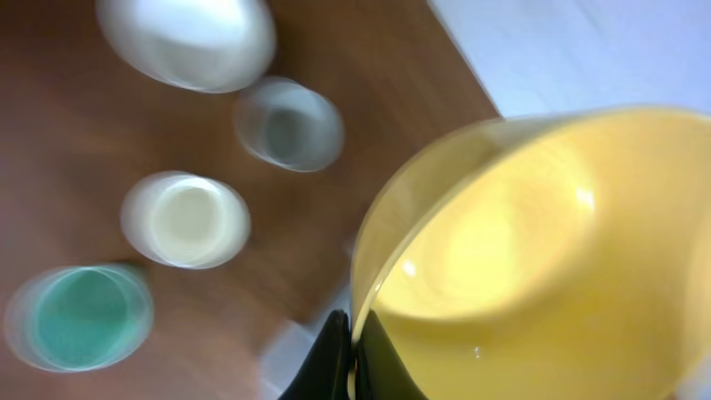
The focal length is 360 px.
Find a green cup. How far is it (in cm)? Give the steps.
Pixel: (80, 310)
Opposite edges: (74, 268), (83, 370)
Apparent size = √((83 − 74)² + (370 − 268)²) = 102 px
Actual size ≈ 7.7 cm
Distance from the camera = focal length × actual size / apparent size = 360 × 7.7 / 102 = 27.2 cm
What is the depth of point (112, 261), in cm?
34.4
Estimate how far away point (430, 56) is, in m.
0.49
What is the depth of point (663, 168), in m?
0.10
